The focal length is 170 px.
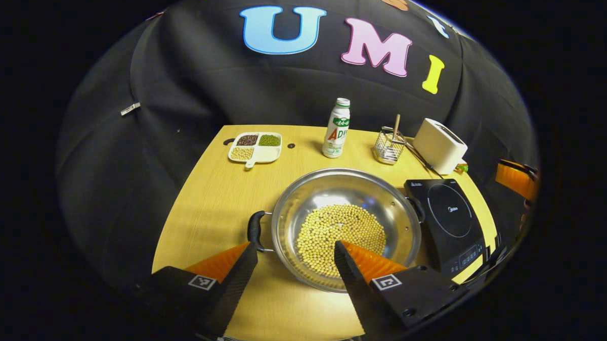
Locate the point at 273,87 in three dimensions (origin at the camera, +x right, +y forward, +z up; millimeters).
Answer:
(-117, 566, 380)

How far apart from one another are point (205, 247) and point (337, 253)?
0.269 metres

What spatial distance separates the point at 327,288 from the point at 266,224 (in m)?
0.188

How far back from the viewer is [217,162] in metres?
0.438

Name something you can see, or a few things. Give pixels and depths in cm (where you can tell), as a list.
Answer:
- induction cooktop [448, 220]
- desk [210, 198]: 34.0 cm

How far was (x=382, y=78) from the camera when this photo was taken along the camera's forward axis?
1.830 feet

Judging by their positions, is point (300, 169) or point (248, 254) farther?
point (300, 169)

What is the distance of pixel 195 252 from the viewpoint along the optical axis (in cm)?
23.0

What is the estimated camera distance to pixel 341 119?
41.1cm

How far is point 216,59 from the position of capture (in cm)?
40.2

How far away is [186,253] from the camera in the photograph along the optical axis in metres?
0.221

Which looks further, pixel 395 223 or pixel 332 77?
pixel 332 77

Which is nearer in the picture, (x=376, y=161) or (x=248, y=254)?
(x=248, y=254)

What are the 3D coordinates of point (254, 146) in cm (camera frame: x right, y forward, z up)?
(-15.1, 48.2, 8.4)

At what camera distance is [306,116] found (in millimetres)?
692

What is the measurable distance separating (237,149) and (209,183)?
15.2 cm

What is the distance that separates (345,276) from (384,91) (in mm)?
806

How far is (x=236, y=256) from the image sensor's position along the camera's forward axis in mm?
104
